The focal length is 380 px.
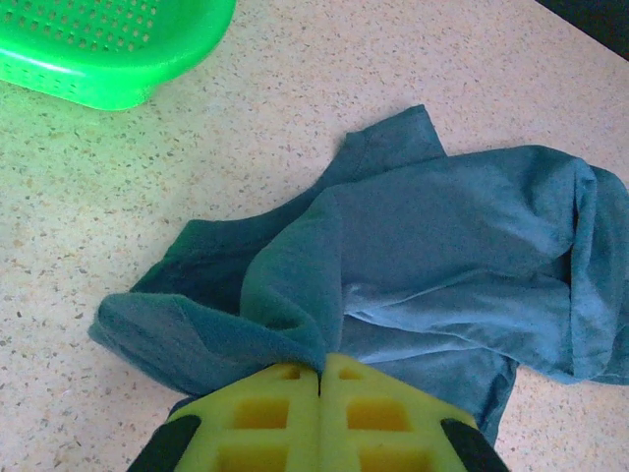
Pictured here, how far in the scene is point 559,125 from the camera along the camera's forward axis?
43.8 cm

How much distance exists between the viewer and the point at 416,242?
0.300 metres

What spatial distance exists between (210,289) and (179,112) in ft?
0.411

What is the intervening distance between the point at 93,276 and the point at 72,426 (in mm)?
81

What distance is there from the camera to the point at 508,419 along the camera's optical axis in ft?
1.046

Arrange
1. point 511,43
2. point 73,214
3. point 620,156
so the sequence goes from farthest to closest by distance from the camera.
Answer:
point 620,156
point 511,43
point 73,214

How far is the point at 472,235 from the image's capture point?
1.053 ft

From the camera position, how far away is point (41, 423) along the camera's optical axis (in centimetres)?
20.0

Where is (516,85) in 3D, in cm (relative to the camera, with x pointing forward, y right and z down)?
(42.2, 22.5, -16.7)

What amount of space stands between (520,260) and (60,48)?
13.65 inches

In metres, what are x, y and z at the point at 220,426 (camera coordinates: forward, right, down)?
(0.061, -0.015, 0.031)

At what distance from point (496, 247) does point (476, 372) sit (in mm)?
106

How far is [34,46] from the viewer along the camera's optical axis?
147 millimetres

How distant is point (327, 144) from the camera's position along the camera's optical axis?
0.307 m

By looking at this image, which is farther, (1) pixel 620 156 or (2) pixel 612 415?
(1) pixel 620 156

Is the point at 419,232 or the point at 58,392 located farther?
the point at 419,232

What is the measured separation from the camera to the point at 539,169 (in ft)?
1.162
